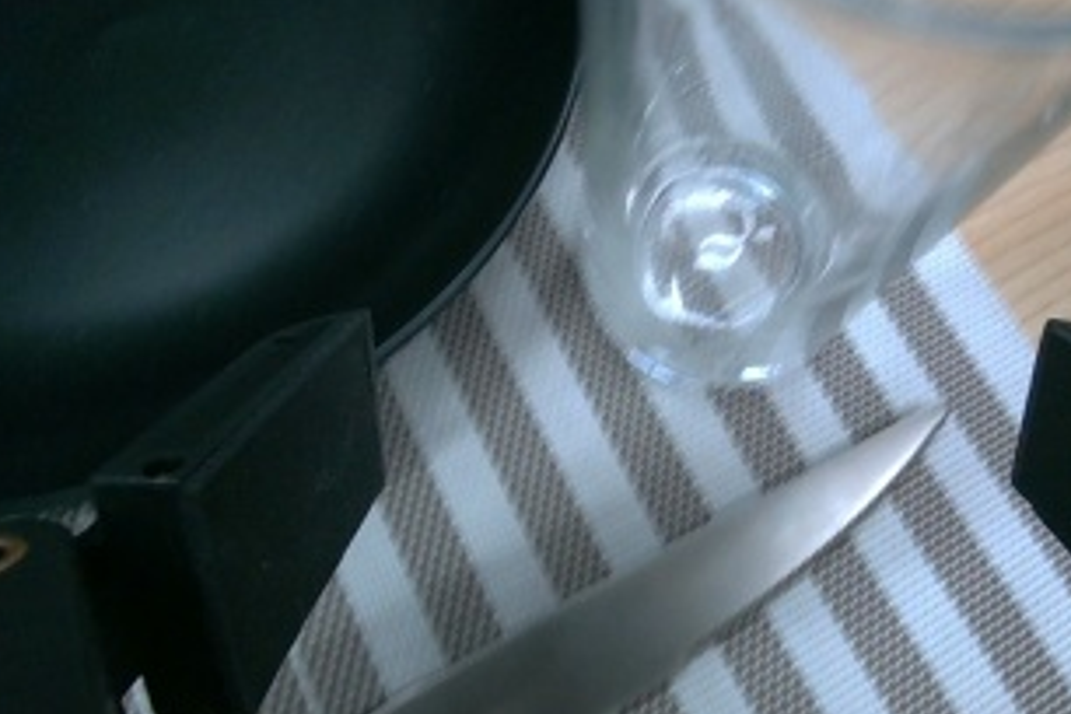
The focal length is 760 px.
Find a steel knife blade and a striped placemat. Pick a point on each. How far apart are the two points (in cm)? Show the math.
Steel knife blade: at (712, 561), depth ≈ 14.3 cm
Striped placemat: at (869, 610), depth ≈ 14.8 cm
Gap across the image ≈ 3.3 cm
Depth gap = 14.8 − 14.3 = 0.5 cm
Total distance = √(gap across the image² + depth gap²) = √(3.3² + 0.5²) = 3.3 cm
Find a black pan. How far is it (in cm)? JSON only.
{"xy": [187, 173], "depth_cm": 15.7}
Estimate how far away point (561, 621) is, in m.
0.138
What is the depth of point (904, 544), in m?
0.152
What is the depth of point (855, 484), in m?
0.150
